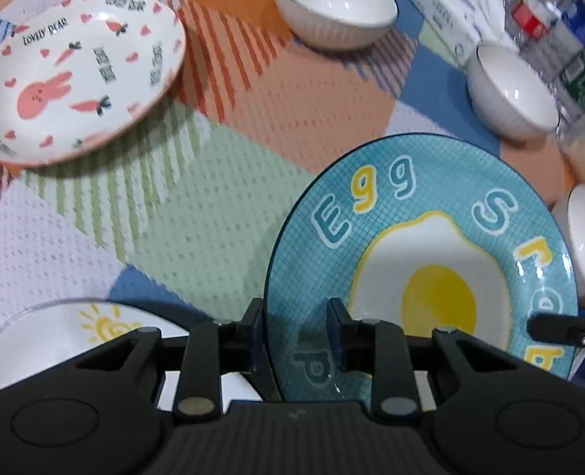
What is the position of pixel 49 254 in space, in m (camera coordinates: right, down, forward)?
(-0.163, 0.013, 0.190)

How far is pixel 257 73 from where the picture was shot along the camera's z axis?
0.28 meters

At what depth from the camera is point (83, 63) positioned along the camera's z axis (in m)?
0.23

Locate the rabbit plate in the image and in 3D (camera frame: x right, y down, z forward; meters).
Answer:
(78,78), at (-0.182, -0.132, 0.228)

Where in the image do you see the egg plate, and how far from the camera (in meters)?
(420, 236), 0.189 meters

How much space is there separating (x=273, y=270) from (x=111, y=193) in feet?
0.46

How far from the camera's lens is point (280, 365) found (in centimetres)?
13.6

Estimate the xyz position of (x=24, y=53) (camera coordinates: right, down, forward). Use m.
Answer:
(-0.253, -0.170, 0.215)

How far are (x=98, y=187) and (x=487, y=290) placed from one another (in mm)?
266

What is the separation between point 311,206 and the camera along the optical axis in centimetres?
17.0

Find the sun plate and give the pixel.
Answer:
(59, 333)

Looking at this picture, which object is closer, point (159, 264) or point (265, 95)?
point (159, 264)

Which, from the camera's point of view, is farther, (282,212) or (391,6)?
(391,6)

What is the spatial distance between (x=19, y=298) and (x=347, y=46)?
32.9 cm

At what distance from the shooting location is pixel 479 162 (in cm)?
19.2

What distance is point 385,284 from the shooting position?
0.18m

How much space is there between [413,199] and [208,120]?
162 millimetres

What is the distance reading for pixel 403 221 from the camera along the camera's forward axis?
0.19 m

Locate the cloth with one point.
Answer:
(115, 217)

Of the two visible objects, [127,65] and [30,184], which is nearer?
[30,184]

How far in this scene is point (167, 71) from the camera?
225mm
